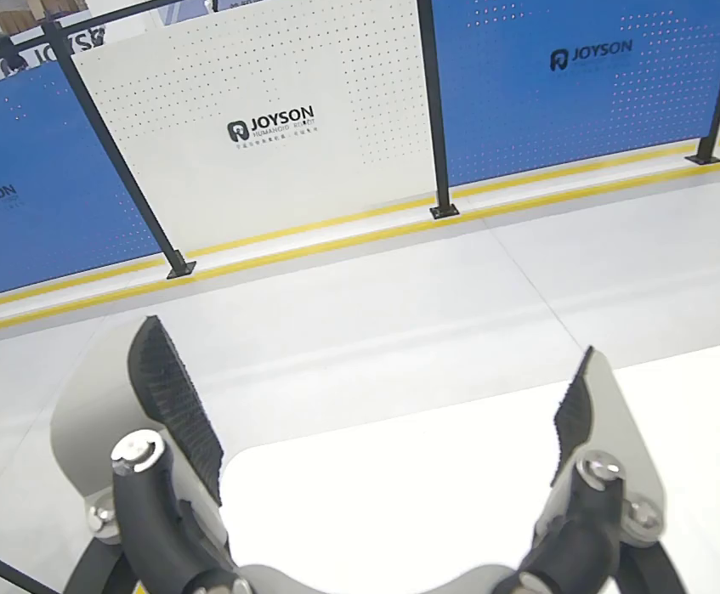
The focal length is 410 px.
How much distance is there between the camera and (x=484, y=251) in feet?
5.83

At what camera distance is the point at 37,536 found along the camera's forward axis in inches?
45.02

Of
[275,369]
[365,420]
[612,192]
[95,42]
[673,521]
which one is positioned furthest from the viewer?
[612,192]

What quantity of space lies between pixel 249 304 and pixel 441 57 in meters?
1.36

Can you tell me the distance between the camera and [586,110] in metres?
1.94

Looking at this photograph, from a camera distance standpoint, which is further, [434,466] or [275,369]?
[275,369]

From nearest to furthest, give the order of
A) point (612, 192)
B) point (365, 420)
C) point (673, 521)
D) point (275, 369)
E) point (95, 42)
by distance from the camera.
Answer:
1. point (673, 521)
2. point (365, 420)
3. point (275, 369)
4. point (95, 42)
5. point (612, 192)

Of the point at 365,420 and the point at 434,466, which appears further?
the point at 365,420

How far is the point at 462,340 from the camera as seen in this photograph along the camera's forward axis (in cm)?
139.9

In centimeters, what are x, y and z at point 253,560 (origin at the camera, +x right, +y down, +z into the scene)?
(-9.8, 24.1, 35.3)

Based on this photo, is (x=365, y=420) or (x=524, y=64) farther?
(x=524, y=64)

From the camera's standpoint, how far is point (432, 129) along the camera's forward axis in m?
1.95

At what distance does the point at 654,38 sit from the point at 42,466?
3.02 meters

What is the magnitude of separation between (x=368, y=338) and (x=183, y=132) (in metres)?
1.25

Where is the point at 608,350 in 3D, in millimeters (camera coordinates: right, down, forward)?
(782, 165, 1210)

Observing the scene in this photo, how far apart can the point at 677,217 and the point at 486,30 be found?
114.8 cm

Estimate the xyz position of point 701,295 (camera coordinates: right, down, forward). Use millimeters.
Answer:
(1183, -13, 1303)

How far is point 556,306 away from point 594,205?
0.78m

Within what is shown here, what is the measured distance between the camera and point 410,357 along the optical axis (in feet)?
4.57

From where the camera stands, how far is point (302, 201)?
2.12 meters

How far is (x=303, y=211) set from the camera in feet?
7.04

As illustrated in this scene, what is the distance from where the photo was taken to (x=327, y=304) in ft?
5.67

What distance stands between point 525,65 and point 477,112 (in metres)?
0.28
